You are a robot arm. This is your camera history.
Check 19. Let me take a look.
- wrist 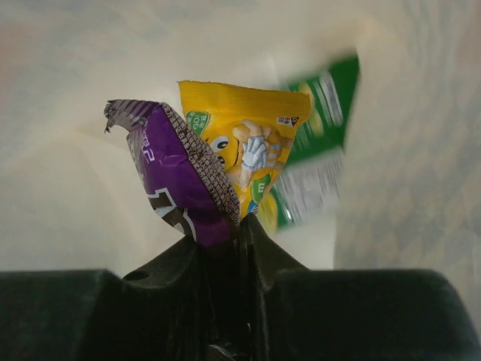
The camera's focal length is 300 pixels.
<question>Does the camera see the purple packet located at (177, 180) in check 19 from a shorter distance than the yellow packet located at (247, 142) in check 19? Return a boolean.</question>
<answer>true</answer>
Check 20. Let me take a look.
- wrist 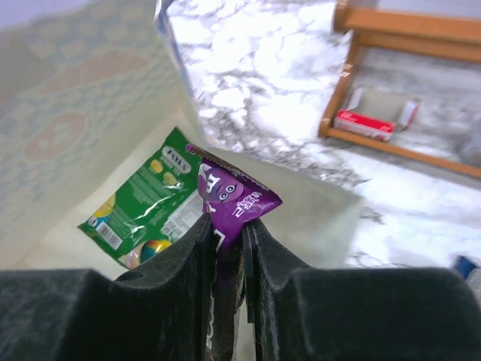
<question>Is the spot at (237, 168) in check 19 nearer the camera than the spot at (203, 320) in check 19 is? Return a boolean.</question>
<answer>false</answer>
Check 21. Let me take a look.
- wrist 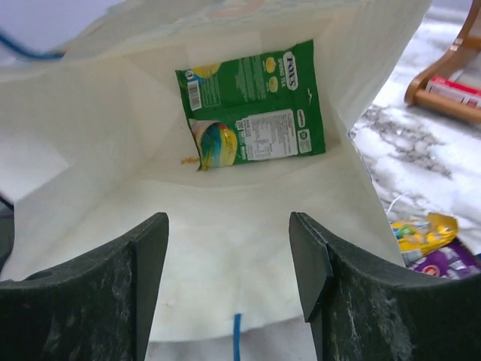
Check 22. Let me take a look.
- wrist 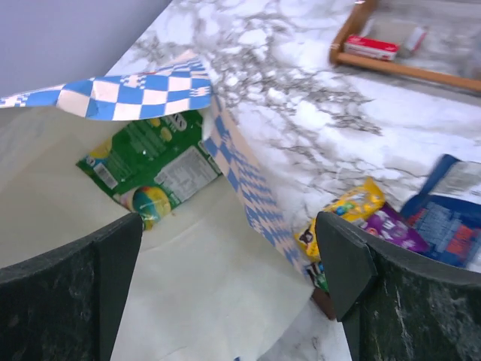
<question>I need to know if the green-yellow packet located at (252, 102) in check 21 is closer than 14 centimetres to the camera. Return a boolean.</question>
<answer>false</answer>
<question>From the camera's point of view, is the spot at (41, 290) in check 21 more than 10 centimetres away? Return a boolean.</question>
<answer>false</answer>
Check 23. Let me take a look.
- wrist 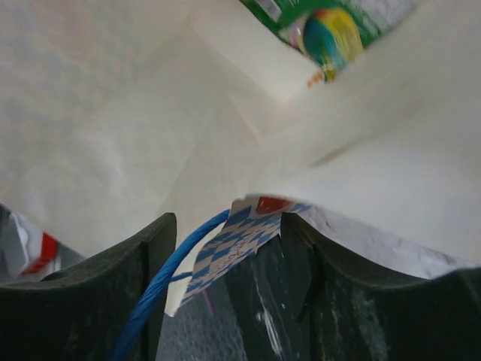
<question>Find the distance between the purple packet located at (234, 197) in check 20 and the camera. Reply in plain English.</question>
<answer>Maybe 13.0 centimetres.</answer>
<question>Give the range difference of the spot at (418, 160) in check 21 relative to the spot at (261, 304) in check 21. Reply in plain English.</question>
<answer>My estimate is 7.5 centimetres.</answer>
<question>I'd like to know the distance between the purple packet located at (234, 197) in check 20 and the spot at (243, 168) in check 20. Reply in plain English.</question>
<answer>About 29.1 centimetres apart.</answer>
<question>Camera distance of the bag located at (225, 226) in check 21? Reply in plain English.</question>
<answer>I'd estimate 33.7 centimetres.</answer>
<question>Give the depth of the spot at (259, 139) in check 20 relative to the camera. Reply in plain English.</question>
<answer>Roughly 43.4 centimetres.</answer>
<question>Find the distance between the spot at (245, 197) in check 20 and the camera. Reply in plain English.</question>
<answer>12.9 centimetres from the camera.</answer>
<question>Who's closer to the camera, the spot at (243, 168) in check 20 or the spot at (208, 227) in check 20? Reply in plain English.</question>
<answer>It's the spot at (208, 227) in check 20.</answer>
